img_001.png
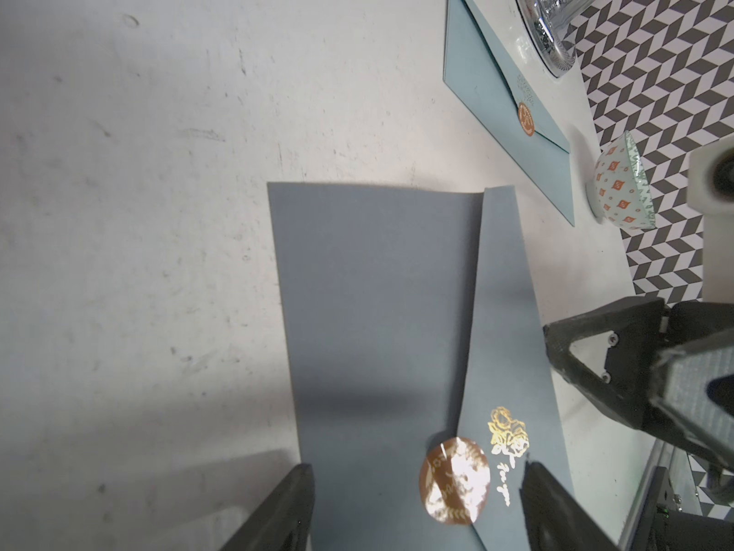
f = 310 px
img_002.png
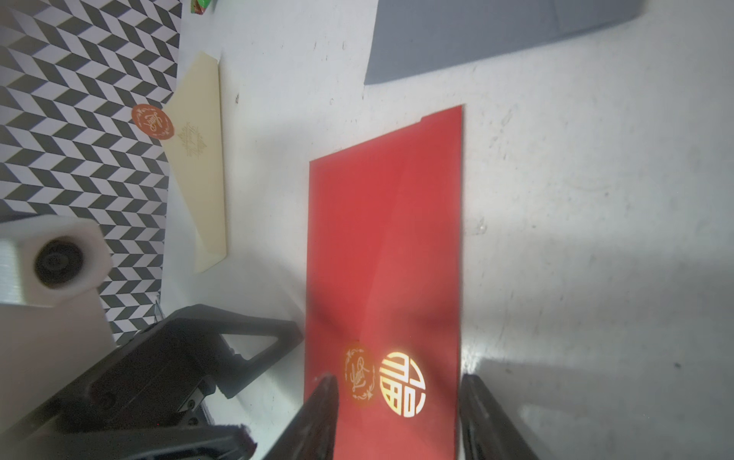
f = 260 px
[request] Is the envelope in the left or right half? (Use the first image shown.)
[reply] Right
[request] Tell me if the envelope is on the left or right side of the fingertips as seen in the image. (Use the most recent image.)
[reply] Left
